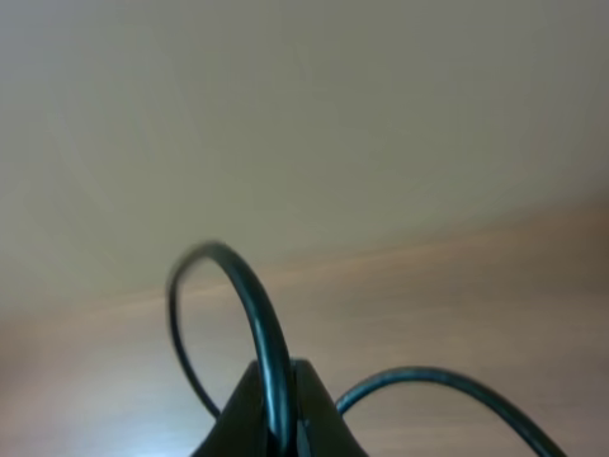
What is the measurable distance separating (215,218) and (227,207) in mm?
29

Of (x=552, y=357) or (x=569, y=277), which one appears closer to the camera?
(x=552, y=357)

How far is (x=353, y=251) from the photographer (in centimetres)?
58.4

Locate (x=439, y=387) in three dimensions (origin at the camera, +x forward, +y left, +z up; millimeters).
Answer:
(430, -138, -164)

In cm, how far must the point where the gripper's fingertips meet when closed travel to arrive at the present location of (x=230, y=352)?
47.0

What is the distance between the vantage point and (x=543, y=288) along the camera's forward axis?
1.531ft

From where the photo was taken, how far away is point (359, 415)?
17.13 inches

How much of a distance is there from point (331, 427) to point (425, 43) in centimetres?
38.9

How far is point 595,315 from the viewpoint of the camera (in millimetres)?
432

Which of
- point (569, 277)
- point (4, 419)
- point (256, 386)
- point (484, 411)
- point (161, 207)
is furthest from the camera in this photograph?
point (4, 419)

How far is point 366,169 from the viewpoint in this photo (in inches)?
19.09

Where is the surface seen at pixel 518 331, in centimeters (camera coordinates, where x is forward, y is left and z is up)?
(44.4, -22.5, -10.9)

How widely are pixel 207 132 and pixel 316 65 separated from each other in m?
0.139

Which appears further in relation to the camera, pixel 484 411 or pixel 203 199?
pixel 203 199

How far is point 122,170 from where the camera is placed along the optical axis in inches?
18.99

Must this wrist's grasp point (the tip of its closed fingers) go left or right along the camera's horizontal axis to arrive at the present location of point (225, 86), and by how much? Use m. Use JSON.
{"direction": "left", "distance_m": 0.074}

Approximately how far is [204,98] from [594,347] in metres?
0.458

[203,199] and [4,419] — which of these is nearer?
[203,199]

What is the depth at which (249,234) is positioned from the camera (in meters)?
0.563

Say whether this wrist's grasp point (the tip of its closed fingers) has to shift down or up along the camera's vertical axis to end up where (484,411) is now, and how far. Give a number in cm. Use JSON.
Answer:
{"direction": "down", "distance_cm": 14.2}

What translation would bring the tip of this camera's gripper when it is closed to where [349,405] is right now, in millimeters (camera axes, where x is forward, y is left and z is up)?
(342, -52, -152)

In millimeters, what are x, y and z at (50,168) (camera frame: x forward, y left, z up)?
(477, 307, 73)

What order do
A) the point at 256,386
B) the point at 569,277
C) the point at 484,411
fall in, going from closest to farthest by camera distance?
the point at 256,386 → the point at 484,411 → the point at 569,277

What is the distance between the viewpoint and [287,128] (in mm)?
444

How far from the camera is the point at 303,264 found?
1.959 feet

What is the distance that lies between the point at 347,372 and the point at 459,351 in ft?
0.409

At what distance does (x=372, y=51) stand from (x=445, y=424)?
14.33 inches
